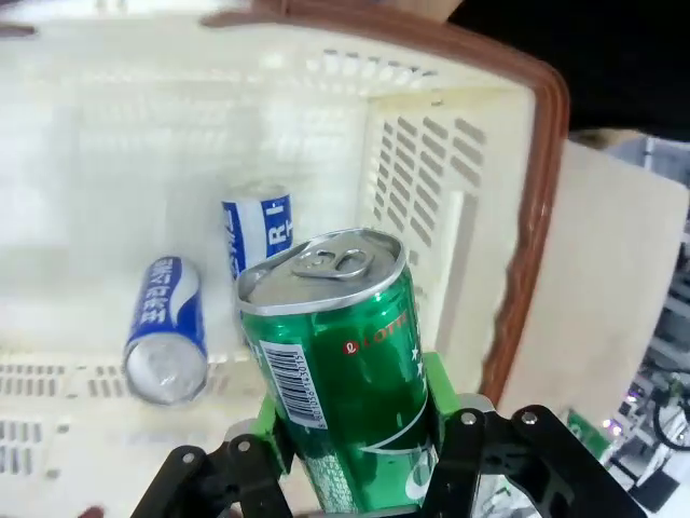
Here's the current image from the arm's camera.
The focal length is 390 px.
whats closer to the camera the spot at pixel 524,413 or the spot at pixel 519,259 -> The spot at pixel 524,413.
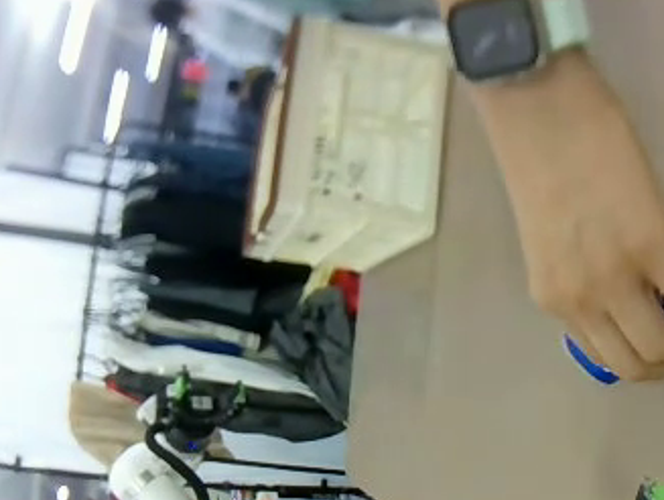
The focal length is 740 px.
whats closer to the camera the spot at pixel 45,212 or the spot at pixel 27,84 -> The spot at pixel 45,212.
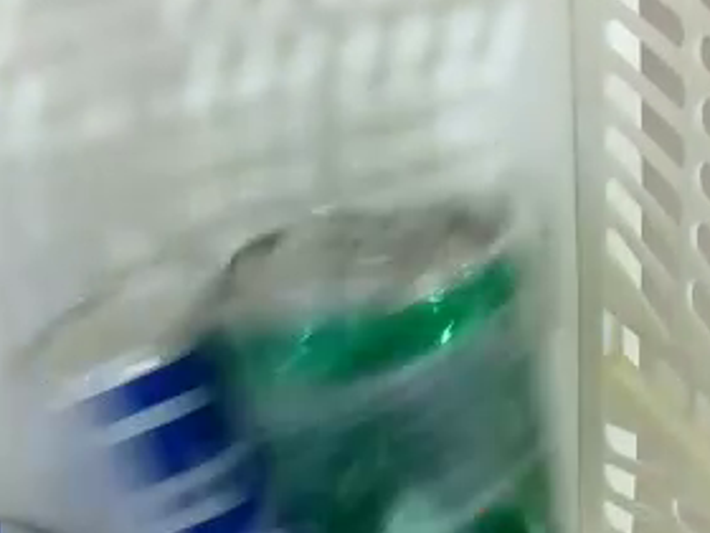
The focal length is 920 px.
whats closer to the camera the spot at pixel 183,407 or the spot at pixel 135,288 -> The spot at pixel 183,407.
